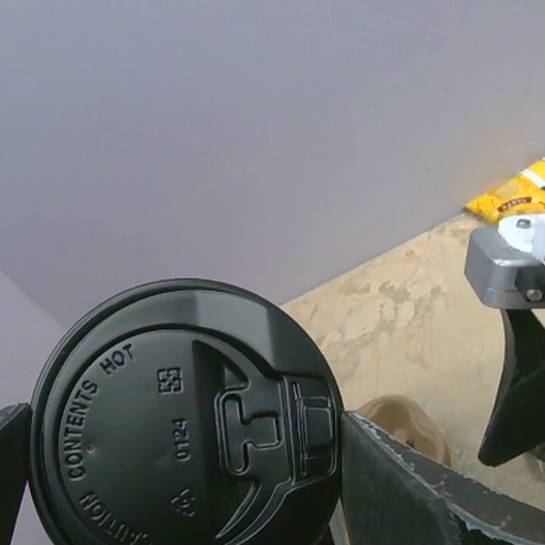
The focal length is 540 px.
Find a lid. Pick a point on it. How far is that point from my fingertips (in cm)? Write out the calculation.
Where the fingertips would meet: at (181, 415), depth ≈ 14.8 cm
Lid: at (189, 405), depth ≈ 13.5 cm
Forward = object depth − fingertip depth = 13.5 − 14.8 = -1.3 cm
Right of the fingertips ≈ 0.3 cm
Down from the fingertips ≈ -0.5 cm
Total distance = √(forward² + right² + down²) = √((-1.3)² + 0.3² + (-0.5)²) = 1.4 cm
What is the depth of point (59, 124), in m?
0.583
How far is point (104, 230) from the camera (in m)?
0.687
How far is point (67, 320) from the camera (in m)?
0.781
